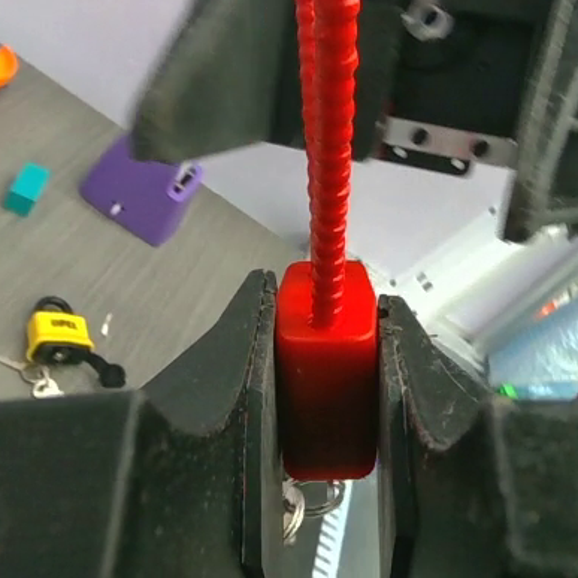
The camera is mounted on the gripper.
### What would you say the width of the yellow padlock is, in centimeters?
4.8

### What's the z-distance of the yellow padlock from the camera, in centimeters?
53.1

